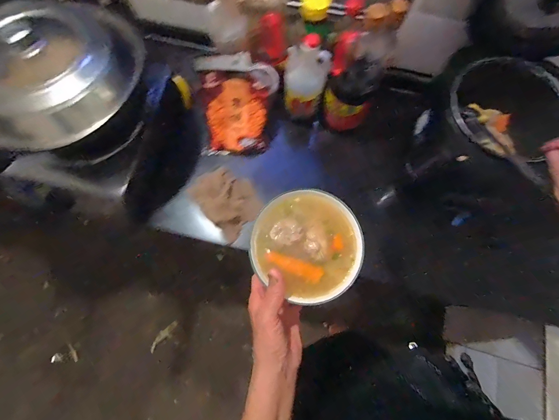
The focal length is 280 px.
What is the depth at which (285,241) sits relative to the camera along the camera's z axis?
0.365m

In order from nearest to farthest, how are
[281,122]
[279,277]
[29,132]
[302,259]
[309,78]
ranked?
[279,277] < [302,259] < [29,132] < [309,78] < [281,122]

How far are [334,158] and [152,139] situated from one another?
453 mm

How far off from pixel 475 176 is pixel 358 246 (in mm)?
372

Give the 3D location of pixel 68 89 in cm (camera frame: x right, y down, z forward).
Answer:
(-39.2, -22.4, 52.6)

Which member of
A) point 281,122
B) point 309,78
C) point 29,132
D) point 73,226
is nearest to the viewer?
point 29,132

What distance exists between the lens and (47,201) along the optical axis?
552 mm

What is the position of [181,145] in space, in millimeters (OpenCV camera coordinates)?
(-240, -156, 691)

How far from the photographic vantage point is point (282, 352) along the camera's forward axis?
324 mm

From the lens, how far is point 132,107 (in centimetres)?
61.1

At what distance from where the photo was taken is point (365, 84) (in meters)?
0.628

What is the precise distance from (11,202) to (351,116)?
0.718 metres

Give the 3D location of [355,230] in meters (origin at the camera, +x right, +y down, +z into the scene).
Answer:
(0.095, 0.026, 0.356)

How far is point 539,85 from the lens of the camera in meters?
0.582

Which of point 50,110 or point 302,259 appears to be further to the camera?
point 50,110

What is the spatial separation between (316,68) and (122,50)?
0.401 m

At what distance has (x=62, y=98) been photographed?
52.4cm

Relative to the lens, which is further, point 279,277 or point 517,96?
point 517,96

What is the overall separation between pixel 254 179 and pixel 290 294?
1.534 feet

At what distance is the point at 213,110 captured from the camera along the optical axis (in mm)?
637

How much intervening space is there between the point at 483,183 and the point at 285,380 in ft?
1.691

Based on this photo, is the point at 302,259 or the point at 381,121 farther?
the point at 381,121

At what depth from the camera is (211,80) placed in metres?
0.596
